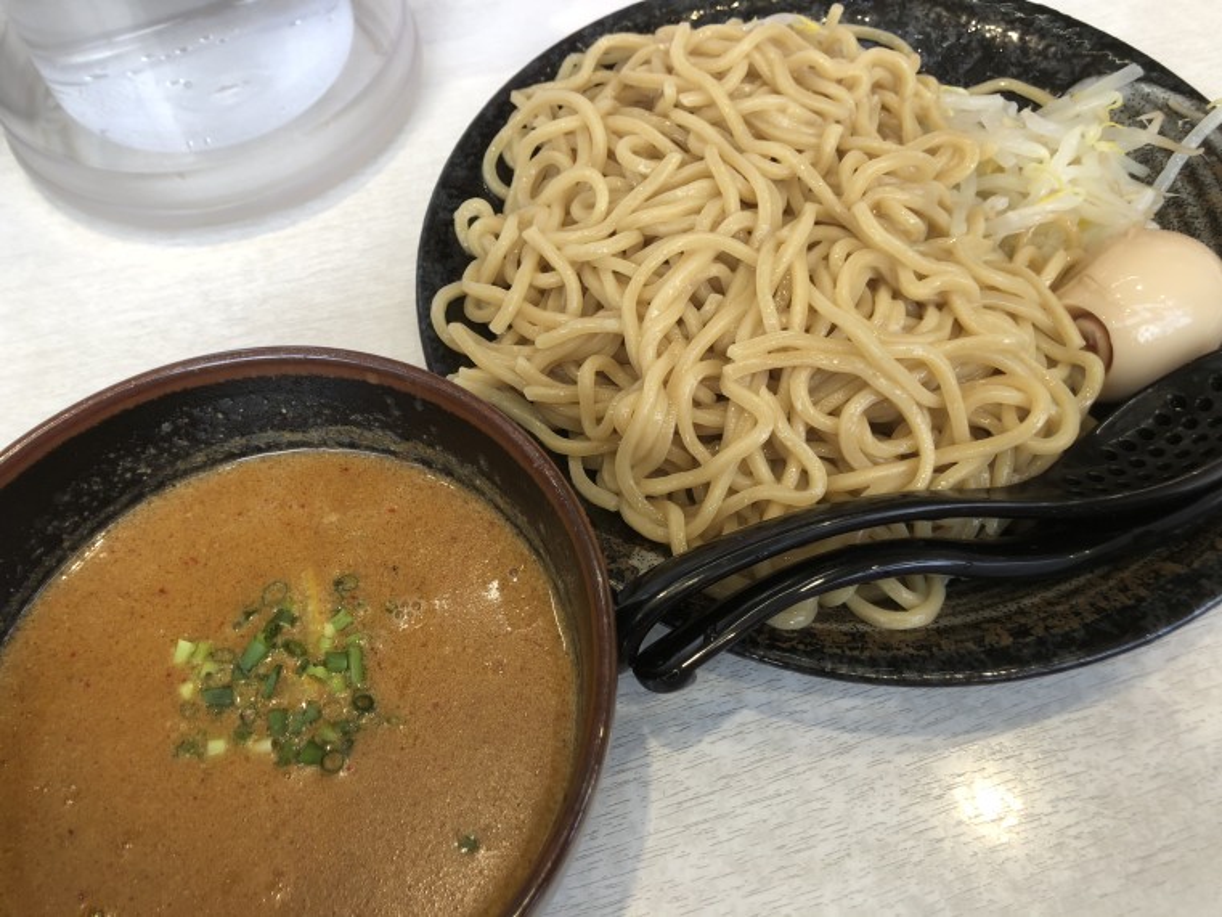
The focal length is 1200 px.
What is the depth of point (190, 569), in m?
0.29
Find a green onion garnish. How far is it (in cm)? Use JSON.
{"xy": [278, 681], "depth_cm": 27.4}
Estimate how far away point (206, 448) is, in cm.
30.3
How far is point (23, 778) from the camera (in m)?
0.27
